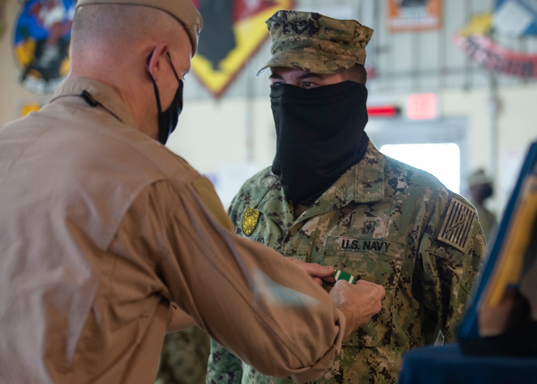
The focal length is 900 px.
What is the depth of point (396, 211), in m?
1.69
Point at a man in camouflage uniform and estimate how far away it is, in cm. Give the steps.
Position in the image: (353, 204)
Opposite edges: (291, 13), (393, 382)
Apparent span = sqrt((393 - 291)^2 + (382 - 13)^2) = 383 px
Actual span ≈ 73.6 cm
Depth = focal length * actual span / apparent span = 900 * 73.6 / 383 = 173.0 cm
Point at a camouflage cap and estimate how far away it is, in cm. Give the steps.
Position in the image: (315, 42)
Opposite edges: (271, 38), (365, 44)
Apparent span = sqrt((365 - 271)^2 + (44 - 38)^2) = 94 px
Actual span ≈ 18.5 cm
Depth = focal length * actual span / apparent span = 900 * 18.5 / 94 = 177.1 cm
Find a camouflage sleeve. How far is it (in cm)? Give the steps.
Position in the image: (219, 354)
Opposite edges: (223, 383), (236, 196)
Apparent span = sqrt((236 - 223)^2 + (383 - 196)^2) = 187 px
Actual span ≈ 38.5 cm
Depth = focal length * actual span / apparent span = 900 * 38.5 / 187 = 185.3 cm
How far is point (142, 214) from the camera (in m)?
1.32
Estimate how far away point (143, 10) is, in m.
1.46
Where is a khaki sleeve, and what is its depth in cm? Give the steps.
Position in the image: (238, 287)
Opposite edges: (140, 197), (328, 366)
Apparent span = sqrt((328 - 140)^2 + (366 - 197)^2) = 253 px
Actual span ≈ 38.7 cm
Depth = focal length * actual span / apparent span = 900 * 38.7 / 253 = 137.7 cm
